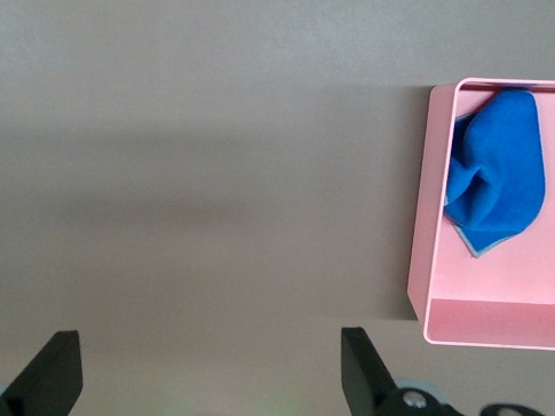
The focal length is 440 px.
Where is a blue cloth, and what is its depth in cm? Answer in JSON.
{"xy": [494, 196], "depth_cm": 53.1}
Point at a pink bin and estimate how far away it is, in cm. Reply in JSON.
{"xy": [532, 293], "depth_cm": 62.7}
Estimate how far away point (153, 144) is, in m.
0.616
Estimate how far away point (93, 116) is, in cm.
61.2
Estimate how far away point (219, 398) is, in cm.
69.8
